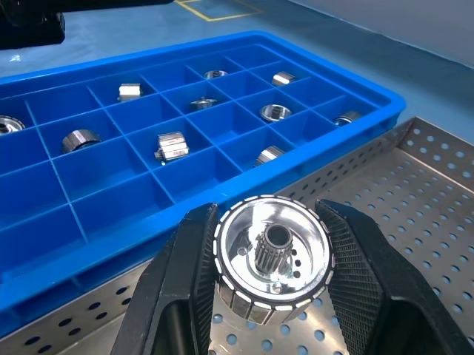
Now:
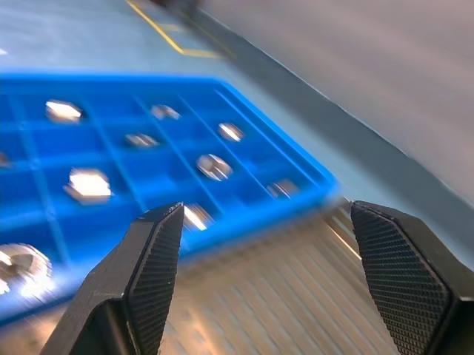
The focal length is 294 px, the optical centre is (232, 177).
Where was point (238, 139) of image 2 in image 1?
[290, 82]
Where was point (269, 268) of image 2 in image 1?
[350, 195]
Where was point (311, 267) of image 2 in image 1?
[392, 190]
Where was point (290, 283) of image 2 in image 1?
[374, 206]
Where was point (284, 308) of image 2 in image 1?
hidden
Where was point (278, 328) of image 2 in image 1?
hidden
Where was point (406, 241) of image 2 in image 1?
on the gripper
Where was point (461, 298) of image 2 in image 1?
on the gripper
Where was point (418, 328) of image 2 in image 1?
on the gripper
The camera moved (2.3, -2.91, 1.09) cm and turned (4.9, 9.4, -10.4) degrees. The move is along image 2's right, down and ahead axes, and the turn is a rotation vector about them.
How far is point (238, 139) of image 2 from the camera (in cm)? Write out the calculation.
Match in image 1: (290, 82)
Lens distortion: small
With the camera's turn undone = (290, 82) rotated by (-4.9, -9.4, 10.4) degrees = (254, 118)
Parallax in y = 118 - 139 = -21 px
Pixels from centre = 118 - 177 = -59 px
Depth = (focal length × move down - pixels from centre × move ahead) / parallax = (294 × (-2.91) - (-59) × 1.09) / (-21) = (-855.54 - (-64.31)) / (-21) = -791.23 / (-21) = 37.7 cm
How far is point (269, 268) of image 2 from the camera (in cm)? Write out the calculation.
Match in image 1: (350, 195)
Lens distortion: small
With the camera's turn undone = (350, 195) rotated by (-4.9, -9.4, 10.4) degrees = (291, 235)
Parallax in y = 235 - 268 = -33 px
Pixels from centre = 235 - 177 = 58 px
Depth = (focal length × move down - pixels from centre × move ahead) / parallax = (294 × (-2.91) - 58 × 1.09) / (-33) = (-855.54 - 63.22) / (-33) = -918.76 / (-33) = 27.8 cm
